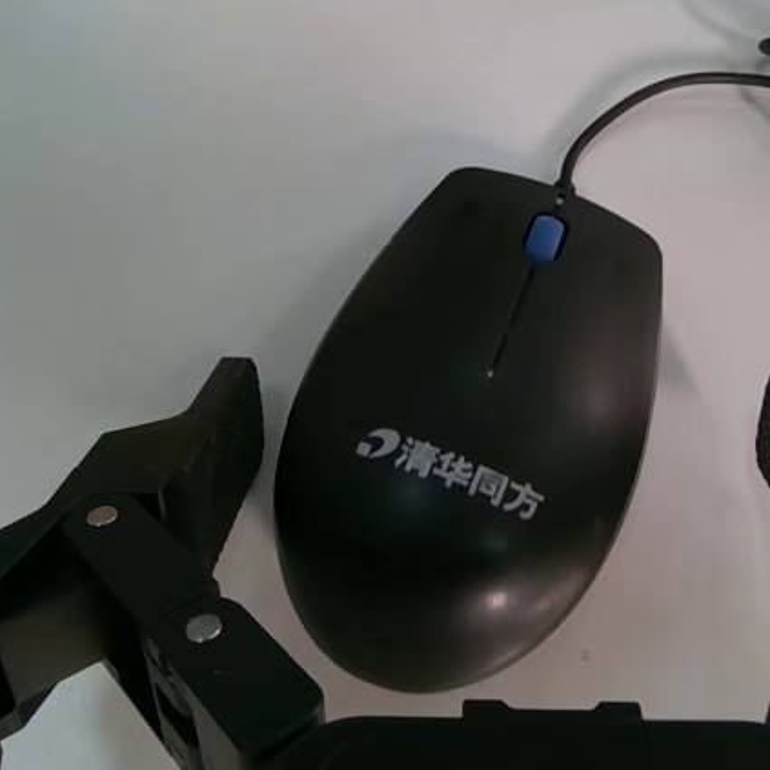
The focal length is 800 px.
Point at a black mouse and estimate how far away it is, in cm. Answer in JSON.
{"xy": [472, 405], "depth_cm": 13.7}
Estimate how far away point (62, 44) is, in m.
0.215
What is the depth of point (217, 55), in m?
0.221
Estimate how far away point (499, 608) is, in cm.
12.8
